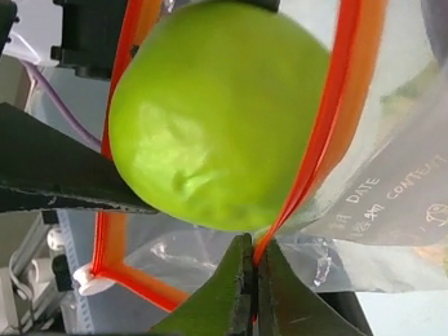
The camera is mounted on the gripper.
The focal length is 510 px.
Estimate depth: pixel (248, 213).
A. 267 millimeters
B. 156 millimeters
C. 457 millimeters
B
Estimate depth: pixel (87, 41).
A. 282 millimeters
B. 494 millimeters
B
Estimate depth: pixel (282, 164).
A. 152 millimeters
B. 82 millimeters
A
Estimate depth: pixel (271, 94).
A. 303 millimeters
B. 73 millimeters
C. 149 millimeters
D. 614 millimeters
C
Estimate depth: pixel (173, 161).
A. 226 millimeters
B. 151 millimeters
B
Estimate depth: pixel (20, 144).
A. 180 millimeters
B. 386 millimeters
A
